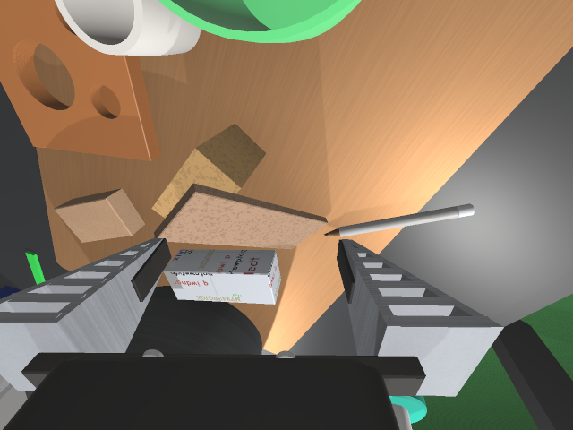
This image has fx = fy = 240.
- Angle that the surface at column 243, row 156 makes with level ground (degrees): 90°
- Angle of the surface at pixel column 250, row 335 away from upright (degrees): 8°
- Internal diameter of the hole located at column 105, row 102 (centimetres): 2 centimetres
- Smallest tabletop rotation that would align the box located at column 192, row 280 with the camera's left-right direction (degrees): 7°
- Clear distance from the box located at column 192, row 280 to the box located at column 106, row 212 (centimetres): 4 centimetres
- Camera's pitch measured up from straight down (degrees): 33°
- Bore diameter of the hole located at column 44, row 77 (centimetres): 4 centimetres
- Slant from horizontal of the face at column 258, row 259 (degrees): 90°
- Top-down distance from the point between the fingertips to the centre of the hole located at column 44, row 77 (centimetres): 18 centimetres
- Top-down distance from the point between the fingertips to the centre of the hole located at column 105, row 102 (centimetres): 13 centimetres
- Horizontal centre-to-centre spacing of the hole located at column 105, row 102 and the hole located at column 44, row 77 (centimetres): 4 centimetres
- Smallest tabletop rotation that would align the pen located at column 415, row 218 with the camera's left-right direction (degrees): 19°
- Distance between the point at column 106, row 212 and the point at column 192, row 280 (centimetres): 10 centimetres
